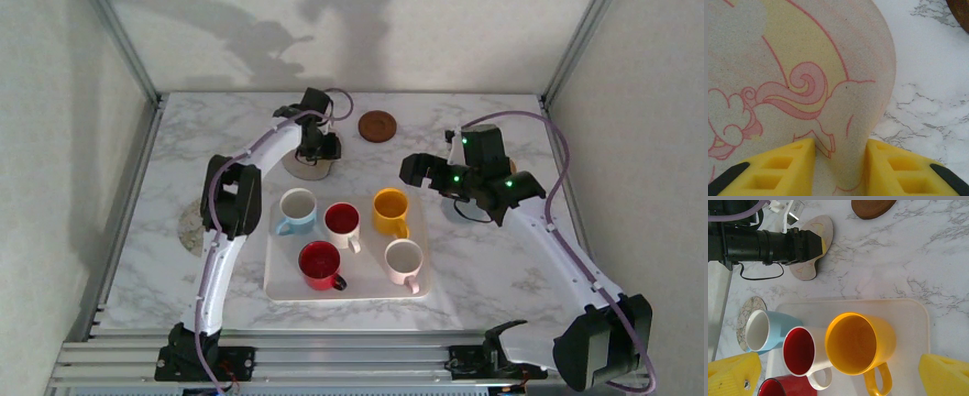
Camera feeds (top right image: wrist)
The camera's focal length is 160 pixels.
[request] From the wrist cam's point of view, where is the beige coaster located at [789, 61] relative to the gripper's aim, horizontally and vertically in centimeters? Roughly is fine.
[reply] 3 to the left; 5 up
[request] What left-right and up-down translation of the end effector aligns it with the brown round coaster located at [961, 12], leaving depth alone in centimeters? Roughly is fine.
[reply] 8 to the right; 7 up
